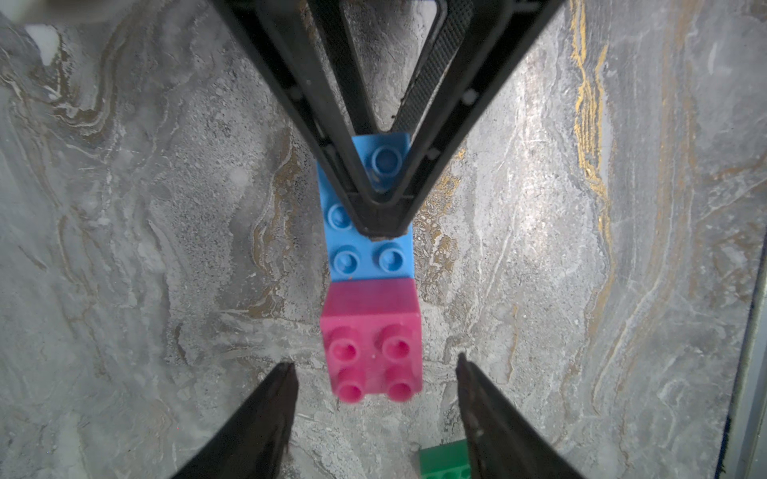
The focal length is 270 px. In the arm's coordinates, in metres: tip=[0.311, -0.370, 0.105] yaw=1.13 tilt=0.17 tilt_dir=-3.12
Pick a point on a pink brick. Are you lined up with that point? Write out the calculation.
Pink brick: pixel (370, 356)
Going straight down, the gripper lands at: (378, 378)
Offset right in the image ~ -0.001 m
Offset up in the image ~ 0.017 m
Image right, in the arm's axes = (cos(yaw), sin(yaw)) = (cos(1.13), sin(1.13)) = (0.427, 0.904)
Image up, in the arm's axes = (-sin(yaw), cos(yaw)) = (-0.904, 0.427)
Move = offset right * image right + offset up * image up = -0.001 * (0.427, 0.904) + 0.017 * (-0.904, 0.427) = (-0.016, 0.006) m
New position = tip + move = (0.311, -0.370) + (-0.016, 0.006) = (0.295, -0.364) m
Length of the move = sqrt((-0.016)**2 + 0.006**2) = 0.017 m
Lined up (within 0.02 m)? 0.017 < 0.02, so yes
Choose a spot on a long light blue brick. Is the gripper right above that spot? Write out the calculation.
Long light blue brick: pixel (369, 253)
Going straight down, the gripper lands at: (378, 378)
Offset right in the image ~ -0.004 m
Offset up in the image ~ 0.040 m
Image right, in the arm's axes = (cos(yaw), sin(yaw)) = (cos(1.13), sin(1.13)) = (0.427, 0.904)
Image up, in the arm's axes = (-sin(yaw), cos(yaw)) = (-0.904, 0.427)
Move = offset right * image right + offset up * image up = -0.004 * (0.427, 0.904) + 0.040 * (-0.904, 0.427) = (-0.038, 0.013) m
New position = tip + move = (0.311, -0.370) + (-0.038, 0.013) = (0.273, -0.357) m
Length of the move = sqrt((-0.038)**2 + 0.013**2) = 0.040 m
Lined up (within 0.02 m)? 0.040 >= 0.02, so no
